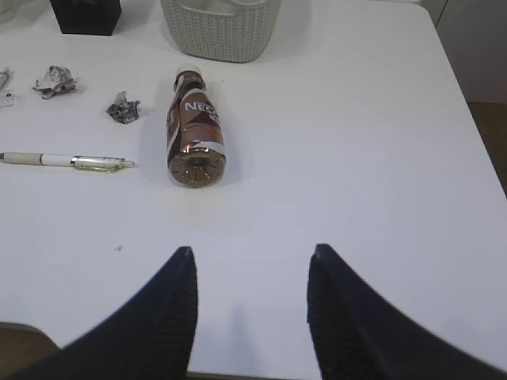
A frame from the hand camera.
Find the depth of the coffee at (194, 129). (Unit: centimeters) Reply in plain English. Relative to the camera, the coffee at (194, 129) sits at a depth of 37.8 cm.
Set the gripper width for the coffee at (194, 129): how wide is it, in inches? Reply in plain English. The span of the coffee at (194, 129) from edge to edge is 2.1 in.
